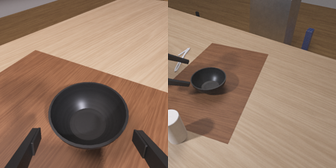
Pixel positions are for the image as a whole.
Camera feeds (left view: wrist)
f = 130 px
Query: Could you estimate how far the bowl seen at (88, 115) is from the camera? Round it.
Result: 21 centimetres.
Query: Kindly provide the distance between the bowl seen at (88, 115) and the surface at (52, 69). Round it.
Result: 16 centimetres.
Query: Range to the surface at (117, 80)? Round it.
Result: 27 centimetres.
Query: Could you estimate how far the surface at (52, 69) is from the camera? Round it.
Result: 31 centimetres.
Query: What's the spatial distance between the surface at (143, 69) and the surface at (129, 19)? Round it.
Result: 31 centimetres.
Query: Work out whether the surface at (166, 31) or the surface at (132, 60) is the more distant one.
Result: The surface at (166, 31).
